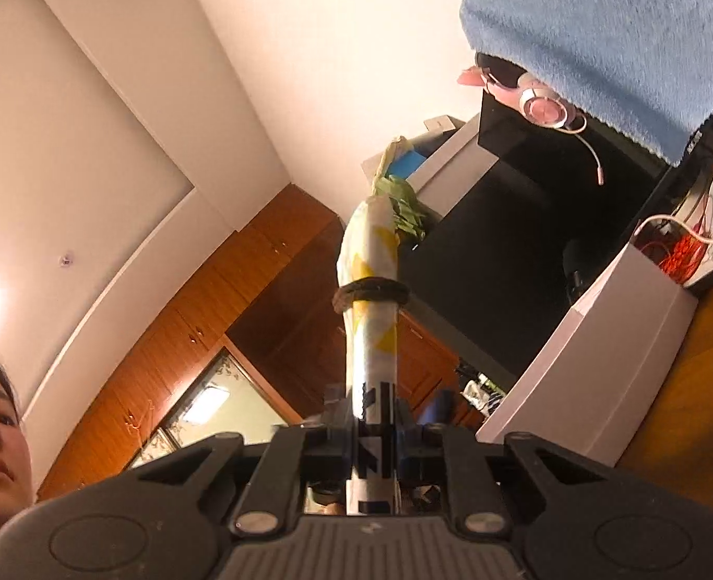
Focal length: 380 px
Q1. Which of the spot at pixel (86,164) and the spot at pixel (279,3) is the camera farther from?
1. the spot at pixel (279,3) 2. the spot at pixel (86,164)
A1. 2.

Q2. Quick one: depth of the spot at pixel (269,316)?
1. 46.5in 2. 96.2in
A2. 2.

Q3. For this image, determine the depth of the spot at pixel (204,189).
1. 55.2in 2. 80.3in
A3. 2.

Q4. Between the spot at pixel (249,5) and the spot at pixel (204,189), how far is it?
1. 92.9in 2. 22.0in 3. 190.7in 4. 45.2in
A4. 4.

